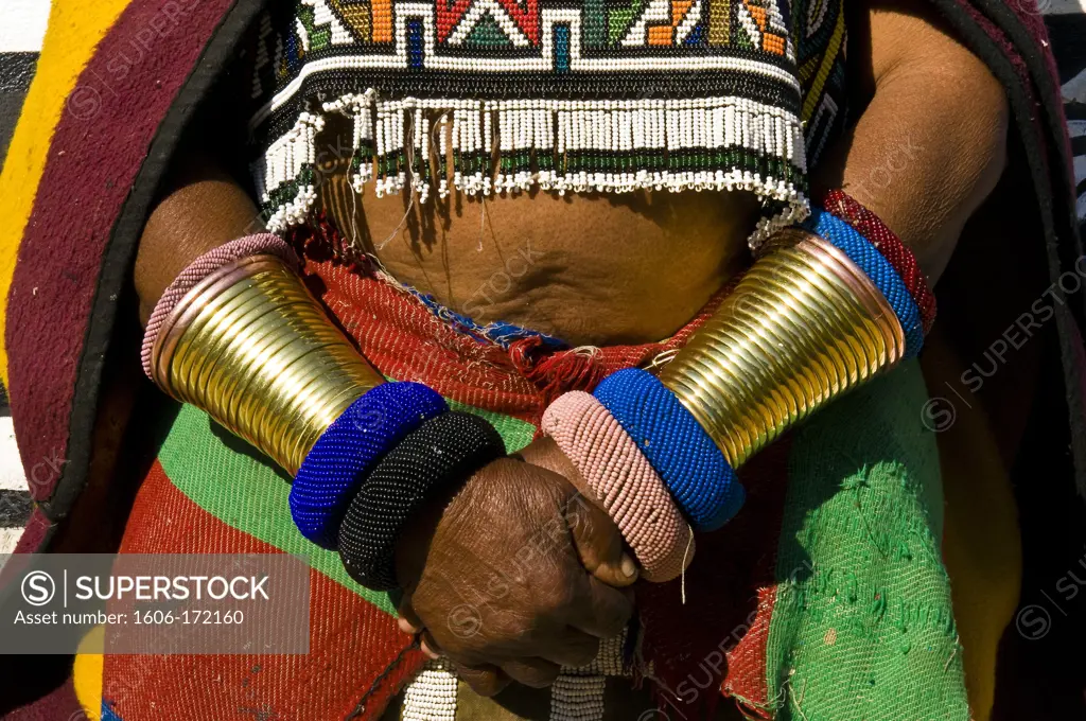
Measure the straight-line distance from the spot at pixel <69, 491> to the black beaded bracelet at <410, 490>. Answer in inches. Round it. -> approx 10 inches
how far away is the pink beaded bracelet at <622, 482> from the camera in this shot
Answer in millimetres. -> It's roughly 809 millimetres from the lens.
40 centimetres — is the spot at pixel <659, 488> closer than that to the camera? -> nope
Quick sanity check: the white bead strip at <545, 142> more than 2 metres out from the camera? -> nope
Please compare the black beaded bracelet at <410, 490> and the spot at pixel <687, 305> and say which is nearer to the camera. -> Pretty sure it's the black beaded bracelet at <410, 490>.
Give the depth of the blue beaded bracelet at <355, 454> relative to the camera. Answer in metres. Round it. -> It's roughly 0.80 metres from the lens.
